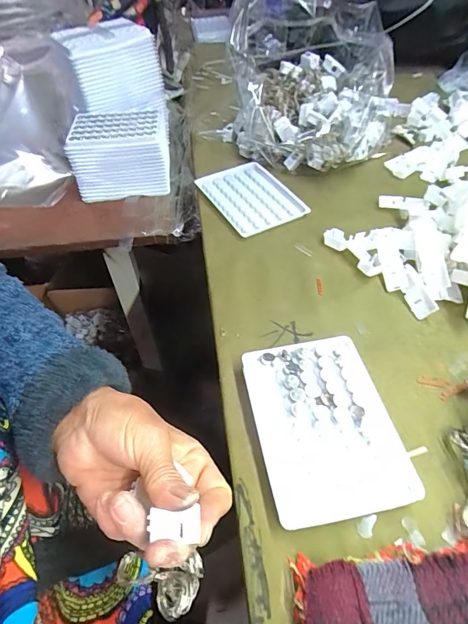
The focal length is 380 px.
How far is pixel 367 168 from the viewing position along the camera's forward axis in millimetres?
510

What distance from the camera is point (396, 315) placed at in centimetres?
35.1

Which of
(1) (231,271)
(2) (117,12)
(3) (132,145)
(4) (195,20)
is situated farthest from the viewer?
(4) (195,20)

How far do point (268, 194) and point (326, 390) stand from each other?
27.5cm

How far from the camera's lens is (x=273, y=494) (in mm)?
254

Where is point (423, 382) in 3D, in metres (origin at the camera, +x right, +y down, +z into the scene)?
(0.154, 0.057, 0.310)

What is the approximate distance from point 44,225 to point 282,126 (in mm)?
345

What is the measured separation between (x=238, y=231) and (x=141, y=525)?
0.313 meters

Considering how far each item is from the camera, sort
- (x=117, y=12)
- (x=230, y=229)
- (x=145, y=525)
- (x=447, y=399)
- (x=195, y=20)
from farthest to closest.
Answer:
1. (x=195, y=20)
2. (x=117, y=12)
3. (x=230, y=229)
4. (x=447, y=399)
5. (x=145, y=525)

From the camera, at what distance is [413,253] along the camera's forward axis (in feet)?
1.282

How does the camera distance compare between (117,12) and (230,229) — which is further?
(117,12)

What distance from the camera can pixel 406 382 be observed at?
309mm

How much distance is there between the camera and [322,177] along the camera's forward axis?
1.613 feet

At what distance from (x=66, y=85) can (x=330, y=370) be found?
25.39 inches

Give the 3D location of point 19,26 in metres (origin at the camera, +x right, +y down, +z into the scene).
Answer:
(-0.432, -0.574, 0.768)

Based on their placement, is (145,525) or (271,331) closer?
(145,525)

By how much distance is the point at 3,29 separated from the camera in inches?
30.13

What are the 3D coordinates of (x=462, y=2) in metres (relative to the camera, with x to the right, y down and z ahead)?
(0.394, -0.534, 0.658)

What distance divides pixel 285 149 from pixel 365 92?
108 mm

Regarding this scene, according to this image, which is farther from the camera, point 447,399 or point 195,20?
point 195,20

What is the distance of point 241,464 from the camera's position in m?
0.272

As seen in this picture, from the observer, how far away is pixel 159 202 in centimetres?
54.6

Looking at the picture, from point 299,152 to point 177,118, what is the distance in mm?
295
